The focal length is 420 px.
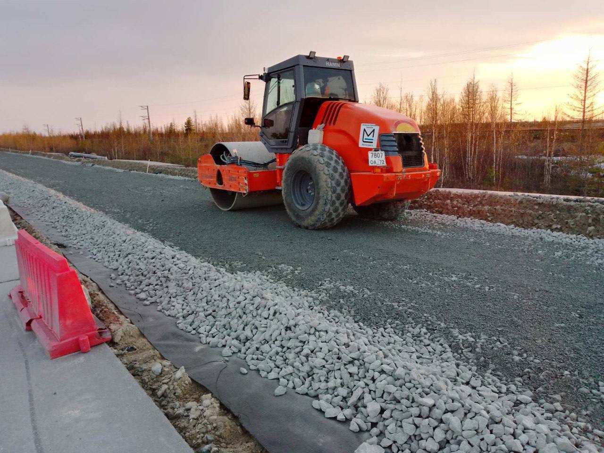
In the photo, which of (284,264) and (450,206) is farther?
(450,206)

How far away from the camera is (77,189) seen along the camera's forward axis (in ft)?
44.7

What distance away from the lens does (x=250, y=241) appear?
6625mm

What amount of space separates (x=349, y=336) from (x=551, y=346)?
1591mm

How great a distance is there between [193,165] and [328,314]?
25.8 meters

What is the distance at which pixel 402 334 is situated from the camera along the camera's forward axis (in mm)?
3604

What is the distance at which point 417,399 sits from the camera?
2.54 m

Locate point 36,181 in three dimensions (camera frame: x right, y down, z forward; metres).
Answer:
(-10.21, -1.71, 16.30)

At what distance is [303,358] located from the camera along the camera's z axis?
3.19m

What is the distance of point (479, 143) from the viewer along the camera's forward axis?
73.5ft

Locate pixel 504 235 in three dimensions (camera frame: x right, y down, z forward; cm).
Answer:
(322, 14, 676)

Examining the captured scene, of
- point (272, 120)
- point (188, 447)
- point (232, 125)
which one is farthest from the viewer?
point (232, 125)

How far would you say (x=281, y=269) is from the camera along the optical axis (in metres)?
5.26

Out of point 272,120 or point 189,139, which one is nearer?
point 272,120

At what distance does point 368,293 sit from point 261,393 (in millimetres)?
1840

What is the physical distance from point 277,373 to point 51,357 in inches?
69.3

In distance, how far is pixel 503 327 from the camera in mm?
3646

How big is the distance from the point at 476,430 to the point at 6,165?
3107cm

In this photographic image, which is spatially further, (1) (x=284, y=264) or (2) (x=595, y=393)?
(1) (x=284, y=264)

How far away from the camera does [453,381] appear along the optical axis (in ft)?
9.46

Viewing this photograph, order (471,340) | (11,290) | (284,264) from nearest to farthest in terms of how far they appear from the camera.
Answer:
(471,340) → (11,290) → (284,264)

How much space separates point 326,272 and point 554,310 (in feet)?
7.77

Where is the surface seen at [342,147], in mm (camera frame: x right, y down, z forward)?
(667, -1284, 6934)
